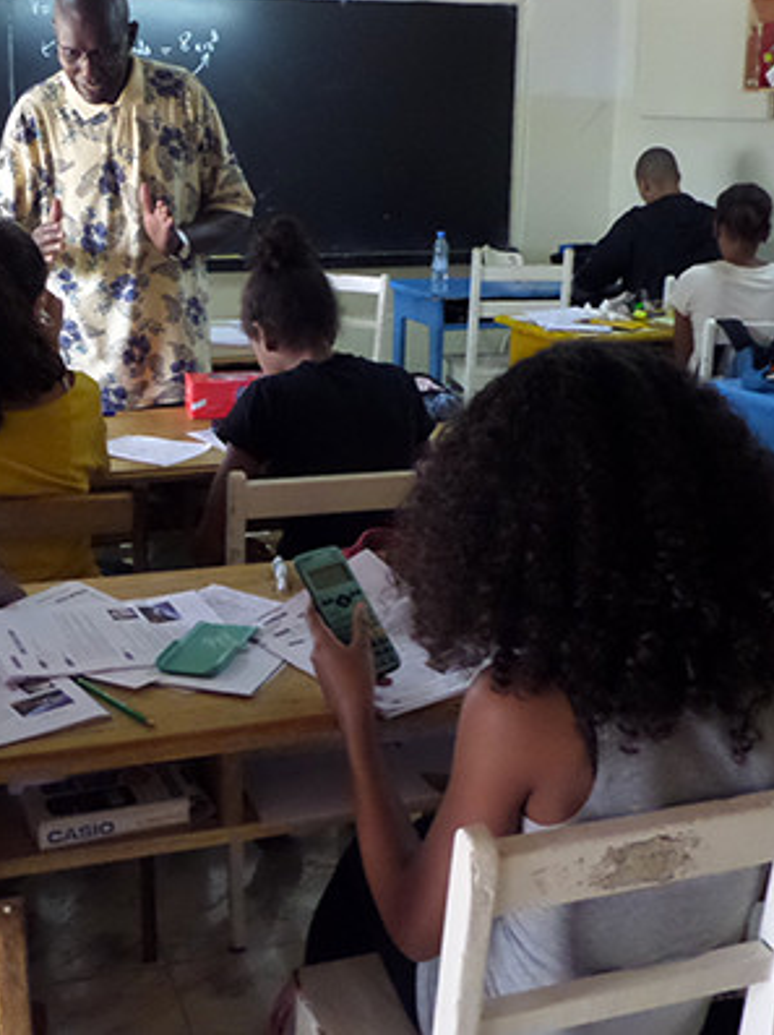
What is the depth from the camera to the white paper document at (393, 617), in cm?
178.1
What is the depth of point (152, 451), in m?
2.94
